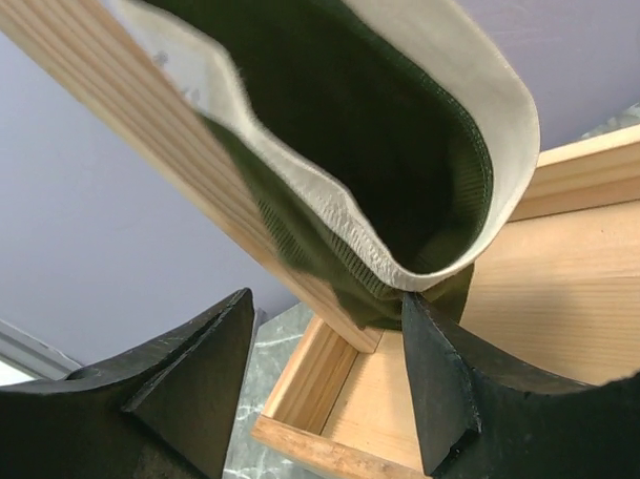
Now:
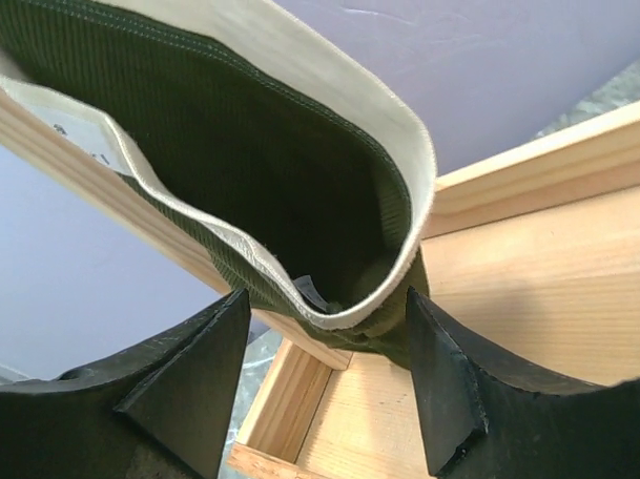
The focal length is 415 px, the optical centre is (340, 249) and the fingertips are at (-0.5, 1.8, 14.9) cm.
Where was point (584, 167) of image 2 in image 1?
out of view
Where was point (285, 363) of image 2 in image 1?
[314, 341]
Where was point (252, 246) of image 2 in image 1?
[347, 200]
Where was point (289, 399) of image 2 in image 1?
[316, 376]
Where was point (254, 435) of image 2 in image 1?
[281, 409]
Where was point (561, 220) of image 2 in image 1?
[612, 219]
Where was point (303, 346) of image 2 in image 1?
[333, 325]
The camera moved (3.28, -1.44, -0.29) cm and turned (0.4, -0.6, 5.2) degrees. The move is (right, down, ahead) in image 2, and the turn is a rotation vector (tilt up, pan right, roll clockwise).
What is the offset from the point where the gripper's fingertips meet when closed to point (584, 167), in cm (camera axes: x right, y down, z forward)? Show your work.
In image 1: out of view, so can't triangulate
Depth ≈ 24.6 cm
Right of the camera ≈ 14.7 cm
Down from the camera ≈ -4.9 cm
From the fingertips = (right, down, depth) - fingertips = (14.7, -4.9, 24.6) - (-0.5, 1.8, 14.9) = (15.2, -6.7, 9.7) cm
Is that point where the fingertips would close? no
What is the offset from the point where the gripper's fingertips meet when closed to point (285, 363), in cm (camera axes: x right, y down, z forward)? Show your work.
In image 1: (314, 341)
Lens distortion: small
With the camera's turn undone = (314, 341) rotated by (-0.4, 0.6, -5.2) degrees = (327, 346)
Shift in x = 327 - 285 = 42 px
Pixels from centre = 327 - 340 = -13 px
Depth = (focal length * move right - pixels from centre * move ahead) / shift = (415 * 3.28 - (-13) * (-0.29)) / 42 = (1361.2 - 3.77) / 42 = 1357.43 / 42 = 32.3 cm
Right of the camera = (x - centre x) * depth / focal length = (285 - 340) * 32.3 / 415 = -4.3 cm
Down from the camera = (y - centre y) * depth / focal length = (363 - 249) * 32.3 / 415 = 8.9 cm
From the fingertips = (right, down, depth) - fingertips = (-4.3, 8.9, 32.3) - (-0.5, 1.8, 14.9) = (-3.8, 7.1, 17.4) cm
Is that point where the fingertips would close? no
